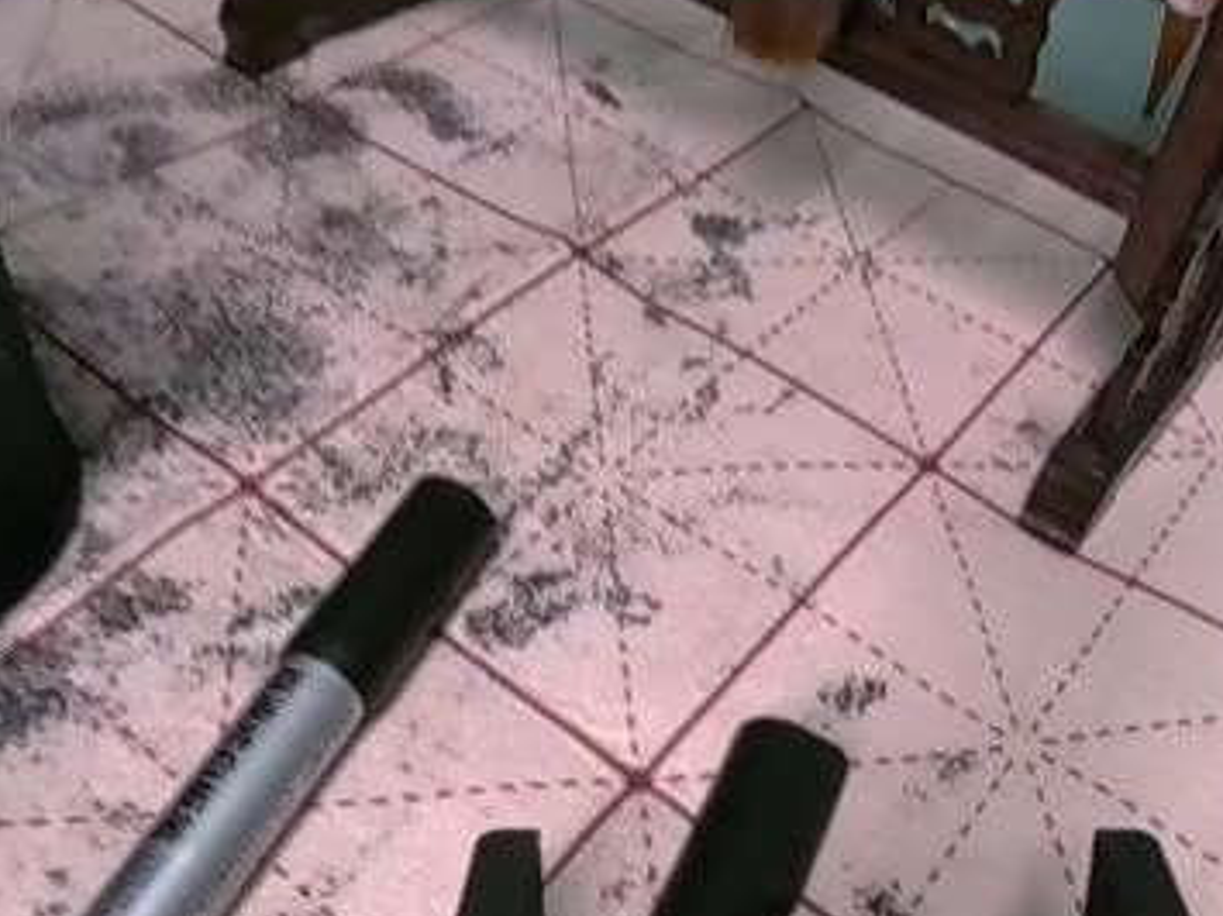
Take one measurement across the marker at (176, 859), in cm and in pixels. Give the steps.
Actual span: about 1.7 cm
Edges: (144, 836), (233, 902)
Span in the image = sqrt((233 - 144)^2 + (902 - 836)^2) = 111 px
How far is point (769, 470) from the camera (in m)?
0.291
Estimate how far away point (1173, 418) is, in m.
0.319
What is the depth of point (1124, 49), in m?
0.395
